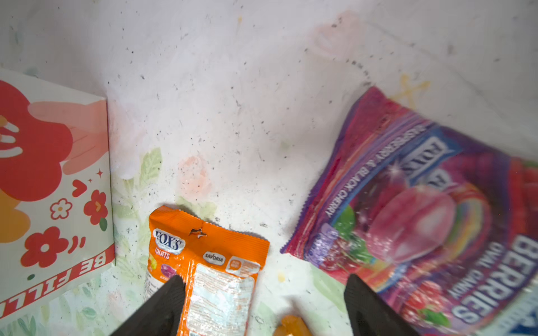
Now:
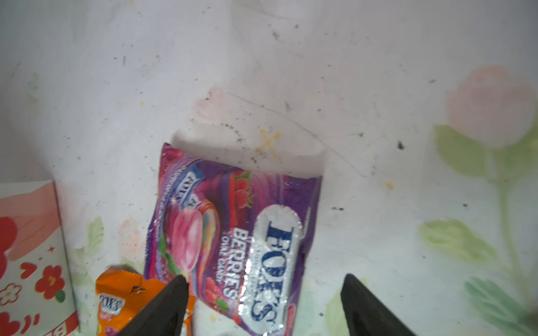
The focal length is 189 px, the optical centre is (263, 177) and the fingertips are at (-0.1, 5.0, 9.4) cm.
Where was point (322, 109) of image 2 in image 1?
[501, 60]
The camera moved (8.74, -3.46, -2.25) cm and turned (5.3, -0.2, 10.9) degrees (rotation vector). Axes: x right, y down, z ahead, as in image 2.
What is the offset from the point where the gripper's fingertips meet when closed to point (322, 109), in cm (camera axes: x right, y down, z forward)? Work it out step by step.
Match in image 1: (501, 60)
Lens distortion: small
Corrected for the turn = (501, 60) rotated by (-5.3, 0.2, -10.9) degrees = (465, 43)
Parallax in x = 465 - 322 = 143 px
Pixels from centre = 465 - 263 = 202 px
Depth = (focal length · move right - pixels from centre · move ahead) / parallax = (189 · 8.74 - 202 · (-2.25)) / 143 = (1651.86 - (-454.5)) / 143 = 2106.36 / 143 = 14.7 cm
Right of the camera ≈ 4.6 cm
Down from the camera ≈ -5.0 cm
From the fingertips = (right, down, depth) - fingertips = (4.6, -5.0, 14.7) - (-0.1, 5.0, 9.4) = (4.7, -10.0, 5.3) cm
Is that point where the fingertips would close? no
